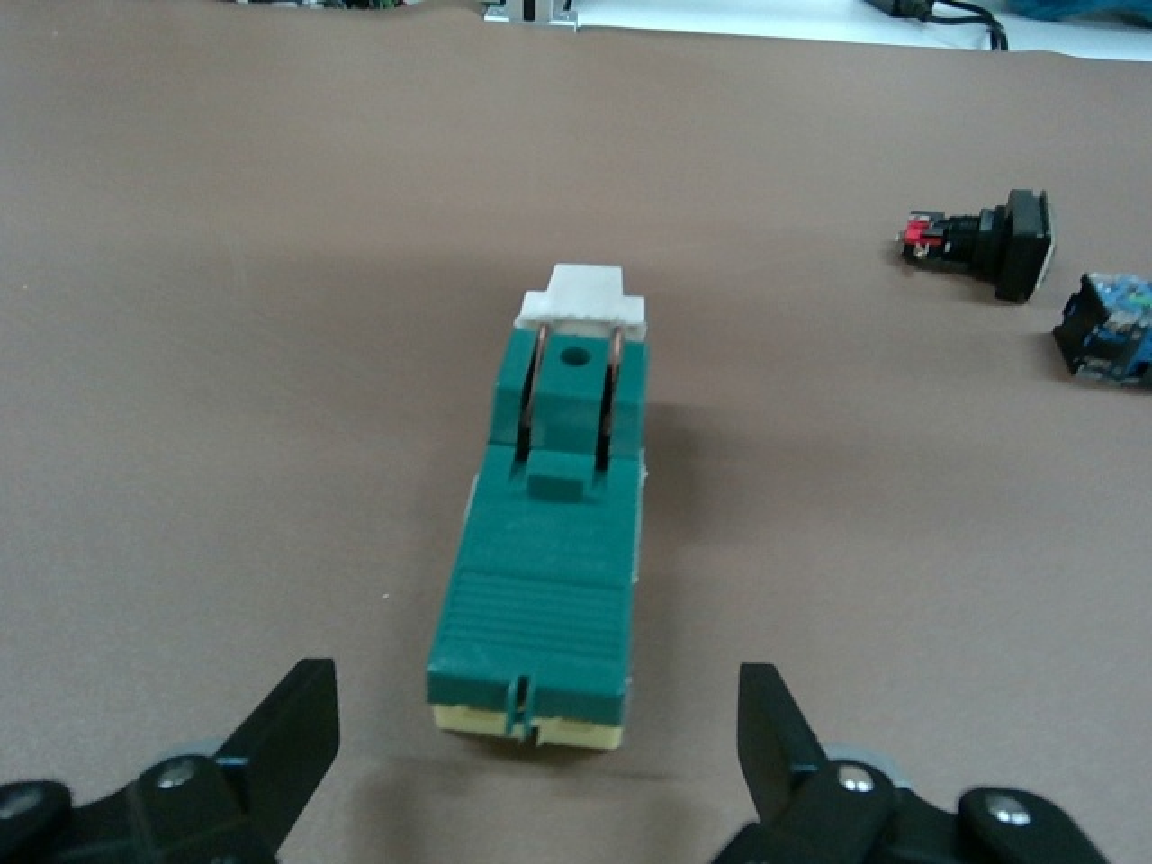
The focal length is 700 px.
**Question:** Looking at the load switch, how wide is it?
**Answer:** 4.5 cm.

